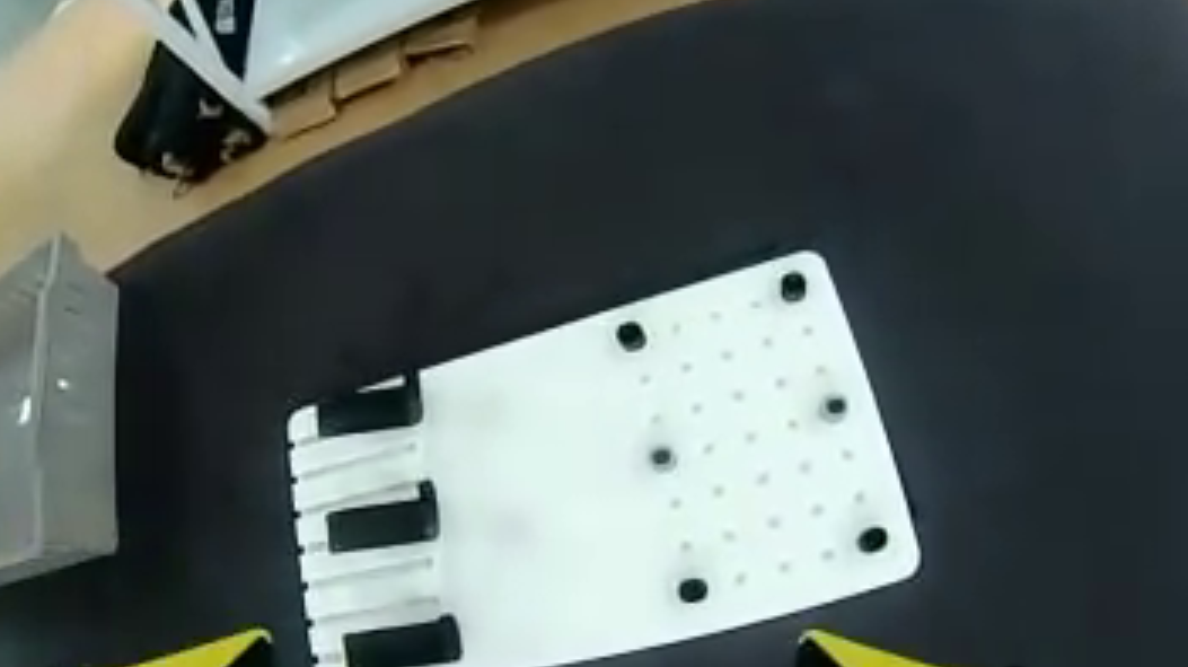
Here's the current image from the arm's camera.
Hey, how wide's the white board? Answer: approx. 6.2in
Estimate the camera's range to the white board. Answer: approx. 12.8in
